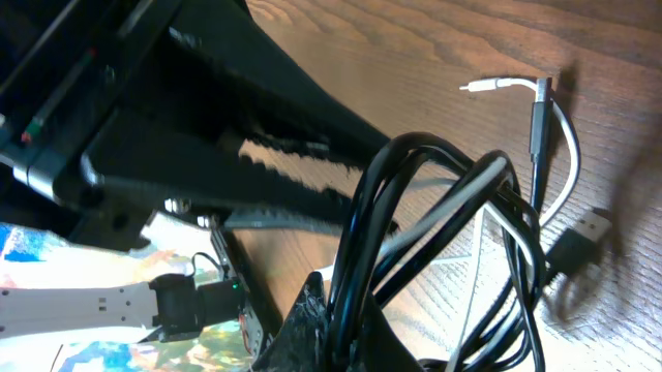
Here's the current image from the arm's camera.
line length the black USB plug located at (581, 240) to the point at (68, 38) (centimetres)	22.8
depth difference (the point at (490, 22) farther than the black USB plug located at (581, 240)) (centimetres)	3.7
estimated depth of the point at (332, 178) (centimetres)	36.2
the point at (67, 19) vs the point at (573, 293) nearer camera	point at (67, 19)
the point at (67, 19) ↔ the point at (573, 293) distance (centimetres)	24.0
